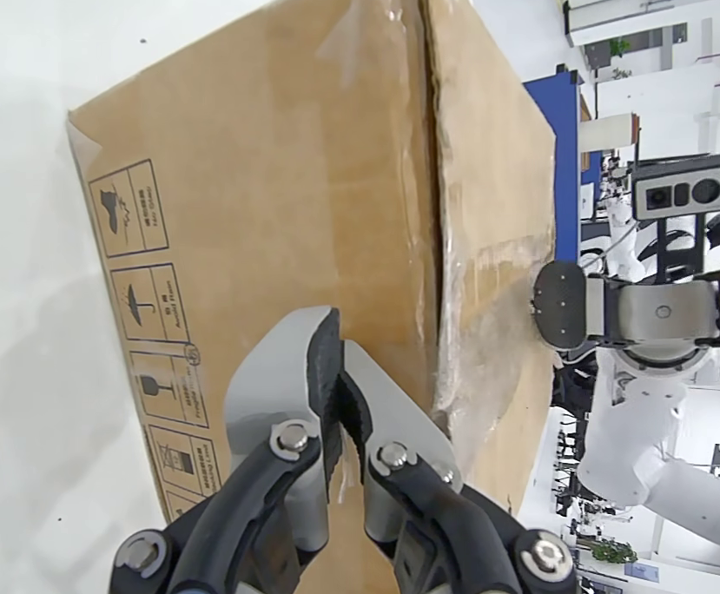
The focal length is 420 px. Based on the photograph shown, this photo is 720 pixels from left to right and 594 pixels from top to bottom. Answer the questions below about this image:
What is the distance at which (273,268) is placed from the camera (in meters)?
0.14

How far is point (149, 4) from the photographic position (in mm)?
218

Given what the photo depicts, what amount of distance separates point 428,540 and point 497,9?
4561 millimetres

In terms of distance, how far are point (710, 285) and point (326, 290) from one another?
263 millimetres

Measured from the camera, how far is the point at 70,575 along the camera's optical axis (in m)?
0.16

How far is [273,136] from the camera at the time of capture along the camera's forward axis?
0.13 m

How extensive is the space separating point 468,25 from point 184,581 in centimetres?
16.2

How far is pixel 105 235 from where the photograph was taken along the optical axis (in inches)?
7.19

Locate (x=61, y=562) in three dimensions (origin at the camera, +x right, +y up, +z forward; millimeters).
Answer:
(-131, -115, 158)

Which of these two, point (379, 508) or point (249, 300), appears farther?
point (249, 300)

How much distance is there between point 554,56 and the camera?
5.84 metres

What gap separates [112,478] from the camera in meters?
0.18

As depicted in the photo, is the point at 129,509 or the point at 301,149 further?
the point at 129,509

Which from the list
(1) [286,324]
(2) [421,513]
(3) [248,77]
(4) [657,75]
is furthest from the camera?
(4) [657,75]

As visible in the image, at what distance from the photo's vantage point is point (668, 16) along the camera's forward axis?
17.655ft

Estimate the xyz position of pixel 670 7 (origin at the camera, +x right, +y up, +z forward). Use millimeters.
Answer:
(3854, 3604, 5350)

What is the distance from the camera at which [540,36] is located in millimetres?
5344

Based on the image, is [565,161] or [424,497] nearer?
[424,497]

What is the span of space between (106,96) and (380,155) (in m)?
0.12

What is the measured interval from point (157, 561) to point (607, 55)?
8.28 metres

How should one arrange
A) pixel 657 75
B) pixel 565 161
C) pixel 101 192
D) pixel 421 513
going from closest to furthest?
pixel 421 513
pixel 101 192
pixel 565 161
pixel 657 75

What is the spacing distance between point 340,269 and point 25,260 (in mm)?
132

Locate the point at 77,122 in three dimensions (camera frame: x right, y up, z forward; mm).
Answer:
(-119, 75, 176)
